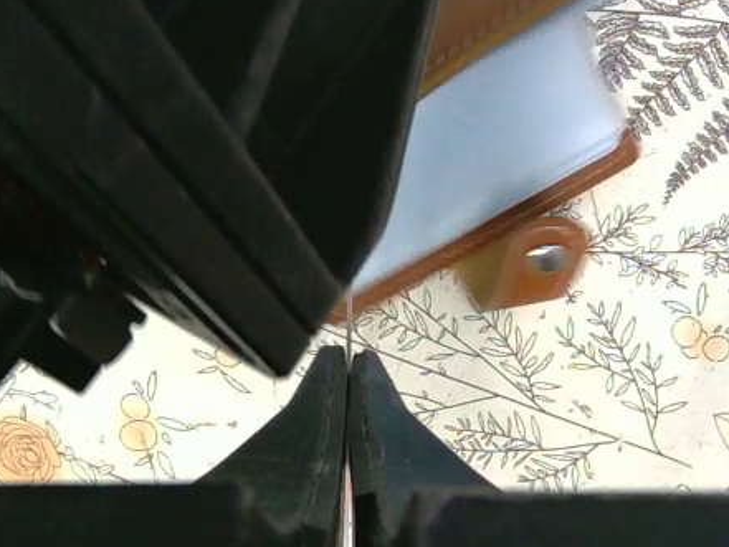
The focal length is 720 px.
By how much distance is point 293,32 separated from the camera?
0.251 ft

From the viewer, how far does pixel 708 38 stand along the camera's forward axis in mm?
201

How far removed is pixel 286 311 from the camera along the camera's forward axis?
0.208 ft

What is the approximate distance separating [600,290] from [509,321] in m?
0.028

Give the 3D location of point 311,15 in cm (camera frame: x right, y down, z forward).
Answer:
(-0.6, -2.8, 7.8)

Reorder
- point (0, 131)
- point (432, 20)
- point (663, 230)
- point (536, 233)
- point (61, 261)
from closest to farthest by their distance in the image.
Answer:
1. point (0, 131)
2. point (61, 261)
3. point (432, 20)
4. point (536, 233)
5. point (663, 230)

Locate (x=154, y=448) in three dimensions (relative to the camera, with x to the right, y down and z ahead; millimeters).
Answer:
(-69, 58, 233)

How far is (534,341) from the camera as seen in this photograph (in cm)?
21.9

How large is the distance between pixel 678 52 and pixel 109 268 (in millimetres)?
187

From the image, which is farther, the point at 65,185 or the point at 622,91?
the point at 622,91

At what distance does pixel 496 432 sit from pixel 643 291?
6.2cm

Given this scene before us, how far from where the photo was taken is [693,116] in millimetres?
205

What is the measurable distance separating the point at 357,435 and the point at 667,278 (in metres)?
0.149

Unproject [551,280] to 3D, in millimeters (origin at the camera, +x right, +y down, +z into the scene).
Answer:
(53, 2, 204)

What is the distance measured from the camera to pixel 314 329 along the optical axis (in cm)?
6.7

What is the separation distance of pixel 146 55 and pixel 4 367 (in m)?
0.033

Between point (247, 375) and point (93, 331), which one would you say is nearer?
point (93, 331)

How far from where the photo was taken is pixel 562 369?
0.220 meters

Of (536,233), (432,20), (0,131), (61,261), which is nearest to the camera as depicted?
(0,131)

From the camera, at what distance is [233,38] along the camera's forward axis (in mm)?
60

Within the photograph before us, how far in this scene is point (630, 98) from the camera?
20.5 cm

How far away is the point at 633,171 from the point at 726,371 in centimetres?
6.8
